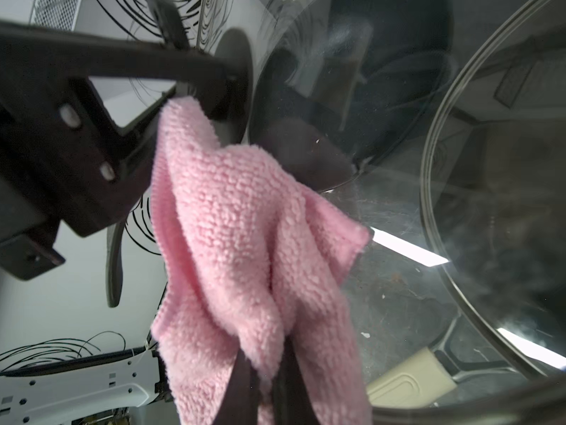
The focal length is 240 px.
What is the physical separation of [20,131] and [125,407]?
0.442 m

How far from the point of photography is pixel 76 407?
0.296 m

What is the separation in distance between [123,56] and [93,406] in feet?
1.421

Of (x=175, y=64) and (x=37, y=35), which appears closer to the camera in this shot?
(x=37, y=35)

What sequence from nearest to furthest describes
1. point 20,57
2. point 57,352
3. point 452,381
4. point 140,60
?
point 20,57, point 140,60, point 452,381, point 57,352

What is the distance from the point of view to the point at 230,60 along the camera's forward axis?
10.9cm

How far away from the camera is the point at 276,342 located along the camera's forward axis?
0.236 ft

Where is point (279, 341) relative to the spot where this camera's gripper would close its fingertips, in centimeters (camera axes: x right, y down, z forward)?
(0.6, -1.3, -2.2)

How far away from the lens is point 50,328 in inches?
20.76

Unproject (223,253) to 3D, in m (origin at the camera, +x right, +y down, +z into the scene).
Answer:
(-0.019, 0.012, 0.073)

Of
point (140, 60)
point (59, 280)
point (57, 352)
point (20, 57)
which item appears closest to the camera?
point (20, 57)

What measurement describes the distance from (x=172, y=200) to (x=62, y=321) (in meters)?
0.722

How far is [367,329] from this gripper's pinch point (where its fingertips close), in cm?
27.8

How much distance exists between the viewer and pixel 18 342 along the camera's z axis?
495mm

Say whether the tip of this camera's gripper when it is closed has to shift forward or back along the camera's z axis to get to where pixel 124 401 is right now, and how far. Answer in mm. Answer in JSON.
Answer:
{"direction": "forward", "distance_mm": 242}

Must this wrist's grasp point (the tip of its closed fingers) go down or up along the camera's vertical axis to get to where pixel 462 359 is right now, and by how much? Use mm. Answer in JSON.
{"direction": "down", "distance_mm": 58}

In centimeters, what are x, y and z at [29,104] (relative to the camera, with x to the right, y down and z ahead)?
(-7.4, -3.0, 6.4)

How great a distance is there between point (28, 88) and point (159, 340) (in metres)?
0.086

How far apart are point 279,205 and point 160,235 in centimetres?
4.6

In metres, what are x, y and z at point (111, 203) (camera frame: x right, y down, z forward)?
(-0.071, -0.004, 0.093)

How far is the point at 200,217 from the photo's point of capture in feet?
0.242

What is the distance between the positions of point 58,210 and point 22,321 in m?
0.681

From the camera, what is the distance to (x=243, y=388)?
0.212 feet

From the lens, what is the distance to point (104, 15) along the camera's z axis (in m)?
0.428

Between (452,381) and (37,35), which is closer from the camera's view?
(37,35)

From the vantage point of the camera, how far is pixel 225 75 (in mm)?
106
